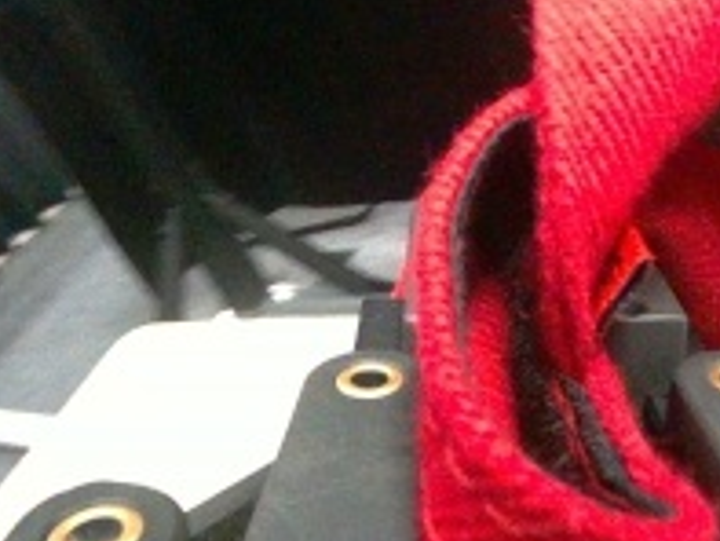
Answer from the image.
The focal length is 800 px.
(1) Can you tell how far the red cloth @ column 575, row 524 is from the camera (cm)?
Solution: Looks like 5.7 cm.
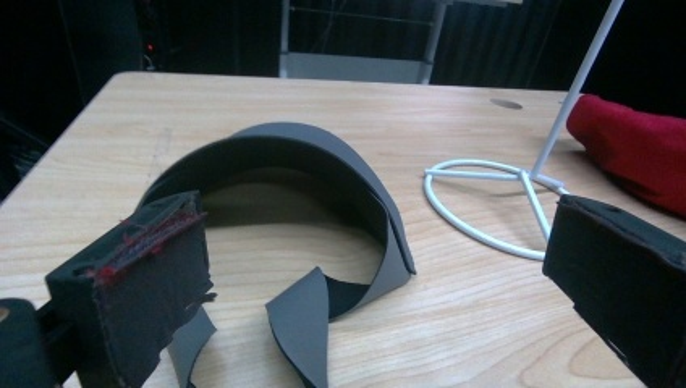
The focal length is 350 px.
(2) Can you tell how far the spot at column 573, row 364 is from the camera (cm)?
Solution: Looks like 16.7 cm.
